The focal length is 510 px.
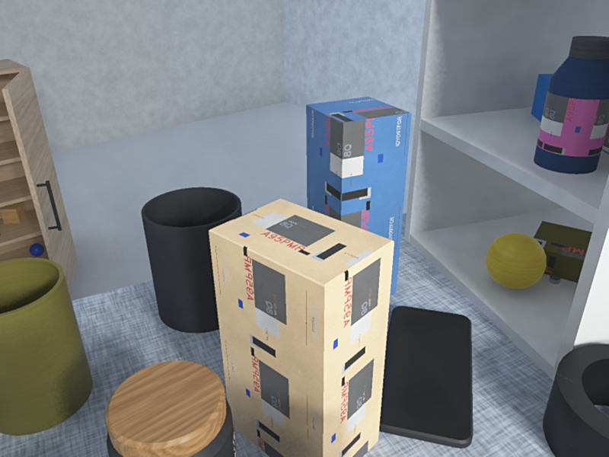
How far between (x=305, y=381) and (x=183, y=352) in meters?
0.198

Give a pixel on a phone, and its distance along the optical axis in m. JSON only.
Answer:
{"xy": [428, 377], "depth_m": 0.417}

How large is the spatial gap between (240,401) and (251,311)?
0.089 metres

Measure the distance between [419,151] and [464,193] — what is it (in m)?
0.092

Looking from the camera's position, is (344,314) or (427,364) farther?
(427,364)

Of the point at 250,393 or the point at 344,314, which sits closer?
the point at 344,314

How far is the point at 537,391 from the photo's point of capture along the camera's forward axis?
0.413 m

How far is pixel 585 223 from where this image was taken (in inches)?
25.58

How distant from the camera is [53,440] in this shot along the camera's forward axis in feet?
1.231

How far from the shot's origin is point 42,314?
0.352 meters

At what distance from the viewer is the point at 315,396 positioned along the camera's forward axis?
0.965ft

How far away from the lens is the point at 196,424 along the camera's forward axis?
25.2 centimetres

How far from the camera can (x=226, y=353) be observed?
350 millimetres

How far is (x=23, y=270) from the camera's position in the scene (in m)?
0.401

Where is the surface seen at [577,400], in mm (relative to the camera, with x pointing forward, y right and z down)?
(342, 183, 115)

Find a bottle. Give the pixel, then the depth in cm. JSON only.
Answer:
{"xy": [576, 110], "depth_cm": 39.2}

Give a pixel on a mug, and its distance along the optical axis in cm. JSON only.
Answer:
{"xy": [186, 254], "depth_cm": 44.2}

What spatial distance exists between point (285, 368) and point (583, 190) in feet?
0.851

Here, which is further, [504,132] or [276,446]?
[504,132]

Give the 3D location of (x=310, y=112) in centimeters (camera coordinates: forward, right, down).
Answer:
(47.3, 0.6, -10.7)

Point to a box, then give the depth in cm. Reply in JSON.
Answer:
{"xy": [359, 165], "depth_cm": 44.7}
